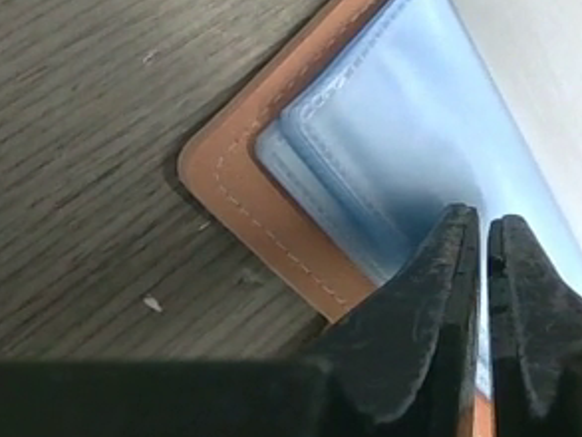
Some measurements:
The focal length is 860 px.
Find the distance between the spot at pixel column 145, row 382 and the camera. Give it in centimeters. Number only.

3.7

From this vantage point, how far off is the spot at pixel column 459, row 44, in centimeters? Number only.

13.6

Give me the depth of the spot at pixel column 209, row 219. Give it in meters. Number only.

0.136

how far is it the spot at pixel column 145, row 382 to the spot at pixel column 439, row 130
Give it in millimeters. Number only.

108

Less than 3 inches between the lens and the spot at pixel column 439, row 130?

No

